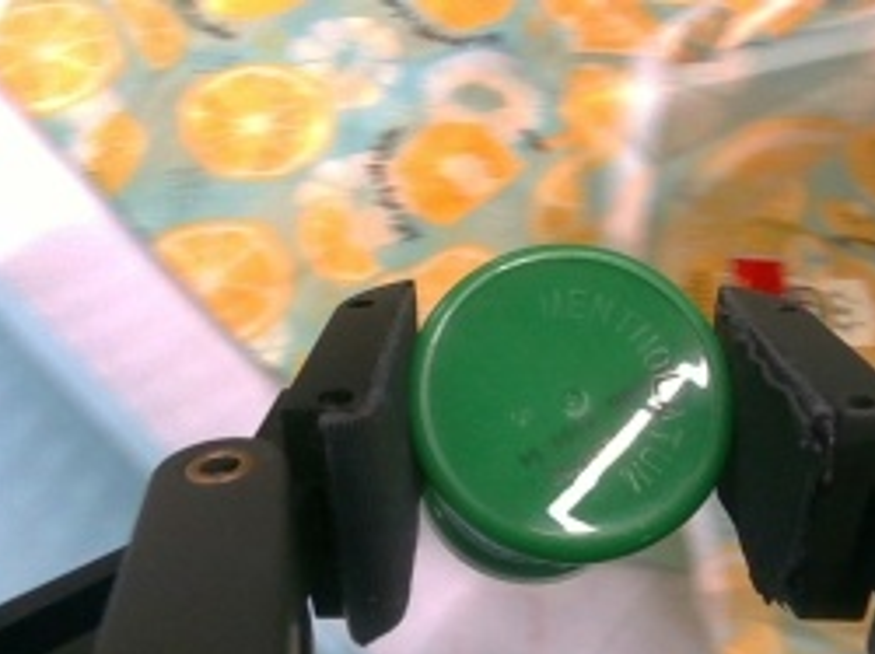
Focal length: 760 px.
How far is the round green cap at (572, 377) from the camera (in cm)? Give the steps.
True size ≈ 3.7 cm
Opposite edges: (572, 246), (572, 568)
Size in pixels = 568 - 246 = 322 px
Distance = focal length * true size / size in pixels = 760 * 3.7 / 322 = 8.7 cm
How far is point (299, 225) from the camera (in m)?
0.257
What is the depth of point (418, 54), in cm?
29.0
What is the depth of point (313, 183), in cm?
26.4
